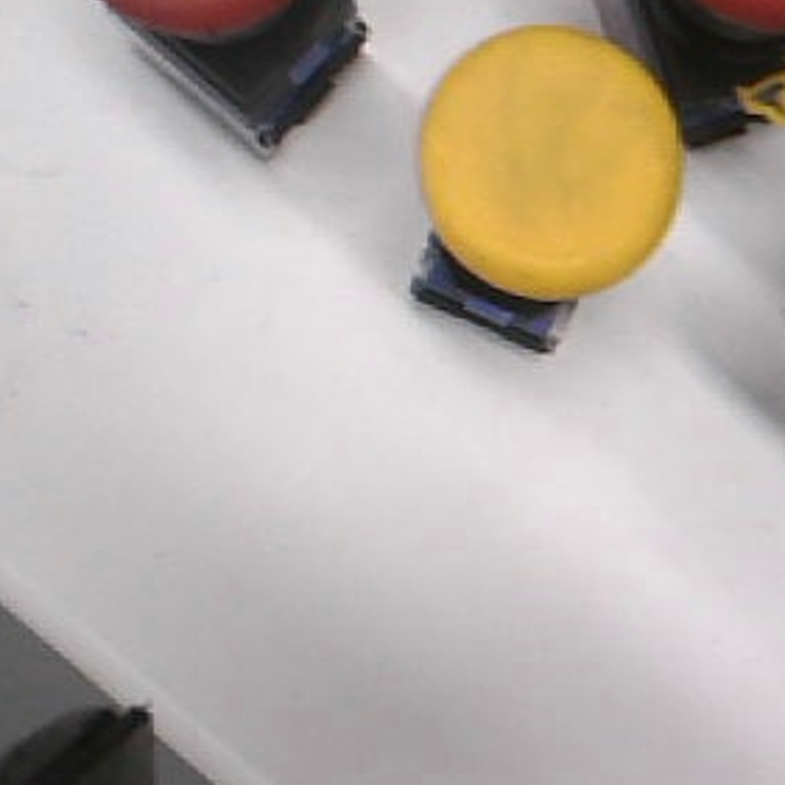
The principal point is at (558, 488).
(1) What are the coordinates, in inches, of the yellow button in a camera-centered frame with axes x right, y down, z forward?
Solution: (0.0, -2.0, 7.6)
